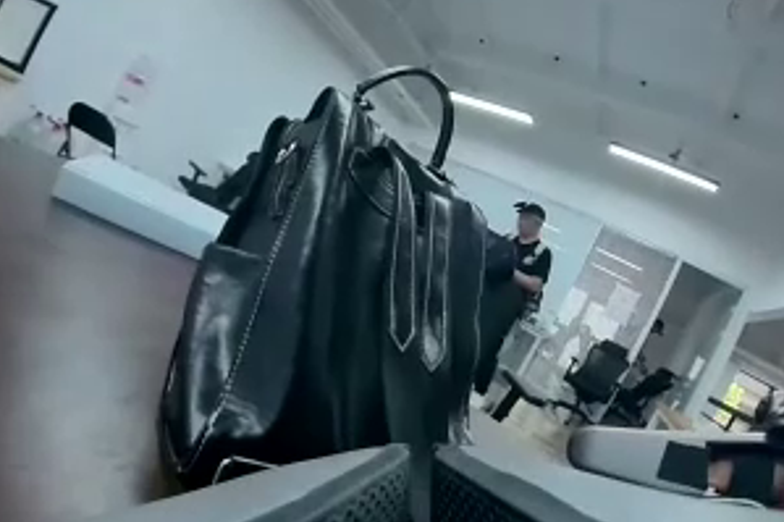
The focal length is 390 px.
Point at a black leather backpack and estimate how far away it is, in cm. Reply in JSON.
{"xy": [326, 289], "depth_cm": 27.3}
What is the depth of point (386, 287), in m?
0.305
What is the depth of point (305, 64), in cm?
451.1
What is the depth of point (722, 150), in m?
4.172
